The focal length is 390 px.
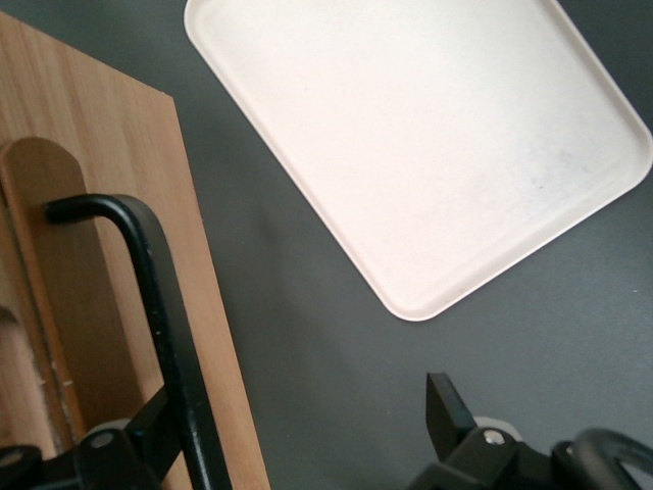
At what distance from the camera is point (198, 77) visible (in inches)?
15.20

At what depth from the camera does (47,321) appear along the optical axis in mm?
122

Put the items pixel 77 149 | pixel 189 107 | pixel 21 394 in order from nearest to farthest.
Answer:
1. pixel 21 394
2. pixel 77 149
3. pixel 189 107

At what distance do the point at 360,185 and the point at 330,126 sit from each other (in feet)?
0.21

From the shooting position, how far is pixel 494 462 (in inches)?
3.37

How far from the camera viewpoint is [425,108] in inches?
14.14

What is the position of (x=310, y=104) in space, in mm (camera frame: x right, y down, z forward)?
(-20, -134, 373)

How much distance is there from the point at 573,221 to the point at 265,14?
343 millimetres

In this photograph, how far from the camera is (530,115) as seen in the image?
346 millimetres

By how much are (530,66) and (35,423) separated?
0.40m

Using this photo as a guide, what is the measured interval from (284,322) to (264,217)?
109 mm

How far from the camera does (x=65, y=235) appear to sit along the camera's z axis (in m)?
0.14

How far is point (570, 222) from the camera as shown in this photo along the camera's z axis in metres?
0.35

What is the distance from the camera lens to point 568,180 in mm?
349

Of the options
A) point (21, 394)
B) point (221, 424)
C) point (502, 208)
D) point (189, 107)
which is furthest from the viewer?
point (189, 107)

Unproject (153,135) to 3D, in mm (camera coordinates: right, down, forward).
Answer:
(-100, -62, 220)

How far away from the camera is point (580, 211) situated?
35.1cm

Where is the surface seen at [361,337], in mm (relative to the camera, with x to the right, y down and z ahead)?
(31, 93, 399)

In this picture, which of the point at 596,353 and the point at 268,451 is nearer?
the point at 596,353

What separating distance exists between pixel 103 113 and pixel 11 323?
105mm

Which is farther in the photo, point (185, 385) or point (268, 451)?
point (268, 451)

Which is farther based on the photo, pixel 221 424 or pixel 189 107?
pixel 189 107

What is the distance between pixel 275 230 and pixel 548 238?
0.26m
